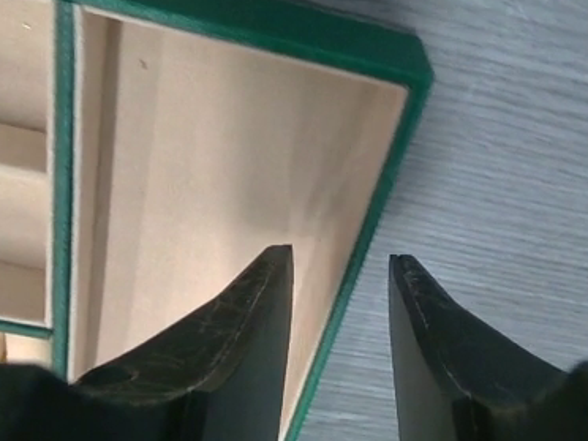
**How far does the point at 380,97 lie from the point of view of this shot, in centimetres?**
It's roughly 13.2 centimetres from the lens.

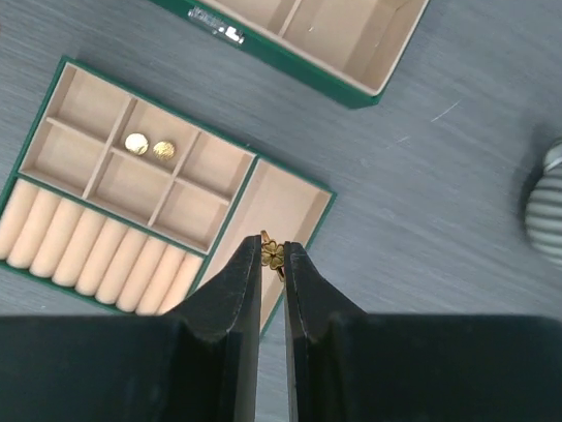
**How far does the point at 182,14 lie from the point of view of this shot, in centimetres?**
It's roughly 27.8 centimetres from the lens.

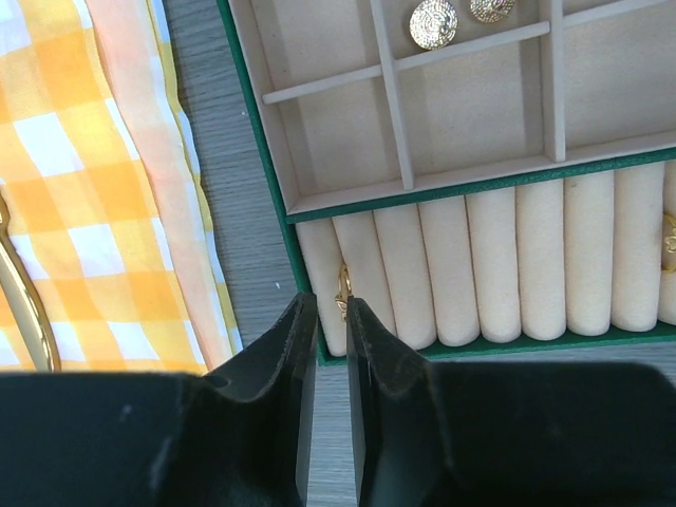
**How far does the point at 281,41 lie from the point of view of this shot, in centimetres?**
It's roughly 15.5 centimetres from the lens.

